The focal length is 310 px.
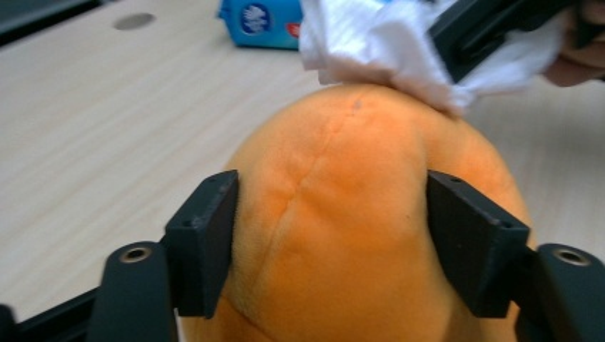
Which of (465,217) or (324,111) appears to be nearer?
(465,217)

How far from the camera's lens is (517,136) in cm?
21.8

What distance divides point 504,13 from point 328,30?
0.058 metres

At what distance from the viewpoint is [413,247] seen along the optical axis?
0.078 metres

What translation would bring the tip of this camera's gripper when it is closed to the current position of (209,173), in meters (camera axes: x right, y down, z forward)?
(-0.073, -0.006, 0.098)

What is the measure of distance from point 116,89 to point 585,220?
0.368m

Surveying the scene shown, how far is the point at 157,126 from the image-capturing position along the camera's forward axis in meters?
0.248

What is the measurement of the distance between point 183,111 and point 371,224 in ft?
0.727

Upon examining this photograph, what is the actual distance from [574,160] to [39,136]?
395mm

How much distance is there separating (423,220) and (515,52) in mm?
78

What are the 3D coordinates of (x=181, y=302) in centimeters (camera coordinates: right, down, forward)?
(-2.7, 2.9, 6.9)

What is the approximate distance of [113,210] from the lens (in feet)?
0.642

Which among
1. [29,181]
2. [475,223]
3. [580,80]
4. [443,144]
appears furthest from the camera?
[29,181]

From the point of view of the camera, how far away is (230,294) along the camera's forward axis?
0.271 feet

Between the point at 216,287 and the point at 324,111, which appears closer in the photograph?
the point at 216,287

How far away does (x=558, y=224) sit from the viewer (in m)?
0.172

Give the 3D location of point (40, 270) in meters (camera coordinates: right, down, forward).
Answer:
(-0.146, 0.055, 0.172)

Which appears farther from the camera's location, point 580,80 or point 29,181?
point 29,181

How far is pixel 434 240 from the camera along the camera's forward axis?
0.086m

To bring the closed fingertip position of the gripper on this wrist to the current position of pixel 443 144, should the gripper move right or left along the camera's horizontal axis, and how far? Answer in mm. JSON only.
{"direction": "right", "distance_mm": 32}

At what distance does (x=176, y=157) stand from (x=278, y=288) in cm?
17.4

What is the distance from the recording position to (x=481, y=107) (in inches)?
9.49

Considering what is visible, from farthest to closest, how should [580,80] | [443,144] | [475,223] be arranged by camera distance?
[580,80], [443,144], [475,223]

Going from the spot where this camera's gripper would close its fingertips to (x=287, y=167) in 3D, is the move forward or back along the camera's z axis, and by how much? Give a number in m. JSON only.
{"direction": "back", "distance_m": 0.023}

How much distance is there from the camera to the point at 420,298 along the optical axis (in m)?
0.077

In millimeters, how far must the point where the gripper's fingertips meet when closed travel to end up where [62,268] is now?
162

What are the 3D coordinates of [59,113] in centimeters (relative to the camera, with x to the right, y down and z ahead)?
(-21.3, -5.1, 26.9)
